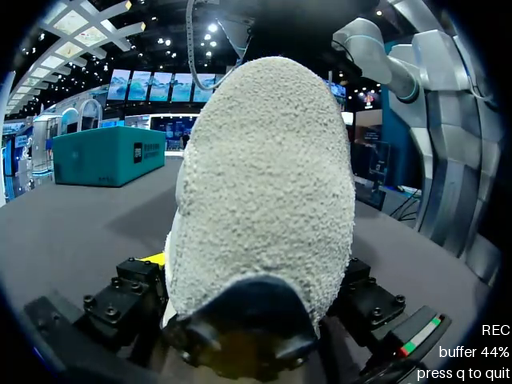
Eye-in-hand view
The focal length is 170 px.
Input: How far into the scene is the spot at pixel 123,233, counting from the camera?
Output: Estimated at 0.15 m.
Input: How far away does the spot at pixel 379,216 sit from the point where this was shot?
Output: Estimated at 0.29 m.
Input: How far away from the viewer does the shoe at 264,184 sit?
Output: Its depth is about 0.05 m.
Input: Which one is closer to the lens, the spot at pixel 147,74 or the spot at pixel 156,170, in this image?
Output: The spot at pixel 156,170 is in front.
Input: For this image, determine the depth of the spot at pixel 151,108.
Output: Approximately 4.50 m.
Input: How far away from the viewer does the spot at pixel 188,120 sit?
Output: The spot at pixel 188,120 sits about 4.99 m away.
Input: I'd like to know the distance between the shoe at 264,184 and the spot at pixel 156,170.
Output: roughly 0.58 m
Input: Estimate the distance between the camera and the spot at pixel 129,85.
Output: Approximately 3.93 m.
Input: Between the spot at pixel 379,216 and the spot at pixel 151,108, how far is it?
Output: Around 6.24 m, point to point.
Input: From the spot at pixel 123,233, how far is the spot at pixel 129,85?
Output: About 6.76 m, straight-line.
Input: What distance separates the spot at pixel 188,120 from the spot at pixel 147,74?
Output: approx 2.50 m
